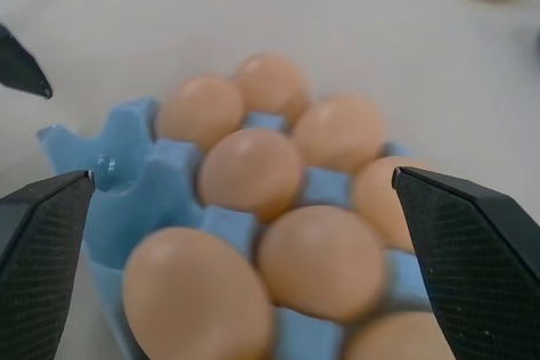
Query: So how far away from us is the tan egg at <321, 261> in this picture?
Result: 144 mm
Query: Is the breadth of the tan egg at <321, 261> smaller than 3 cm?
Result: no
